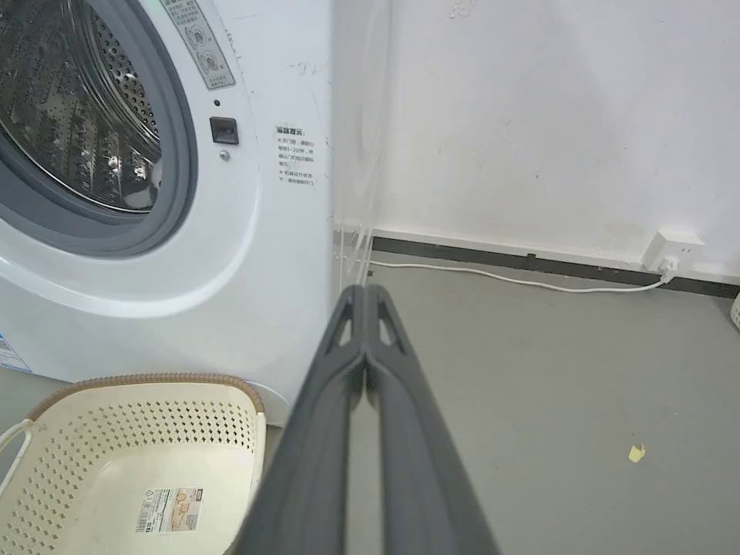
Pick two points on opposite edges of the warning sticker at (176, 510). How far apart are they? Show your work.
Actual size ≈ 8.4 cm
Opposite edges: (139, 510), (200, 510)
Size in the image = 200 − 139 = 61 px
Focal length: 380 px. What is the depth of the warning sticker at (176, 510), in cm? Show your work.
Distance = focal length × actual size ÷ size in the image = 380 × 8.4 ÷ 61 = 52.3 cm
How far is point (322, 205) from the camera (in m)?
0.329
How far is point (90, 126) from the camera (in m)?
0.575
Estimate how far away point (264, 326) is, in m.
0.439
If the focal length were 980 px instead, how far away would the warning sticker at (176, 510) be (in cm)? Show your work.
Distance = focal length × actual size ÷ size in the image = 980 × 8.4 ÷ 61 = 135.0 cm
